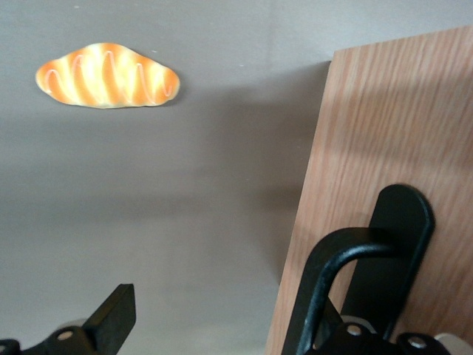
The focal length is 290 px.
lateral/vertical alignment correction for the smooth black handle at pixel (318,263)
Tell me briefly. Roughly 50 millimetres right and 18 millimetres up.
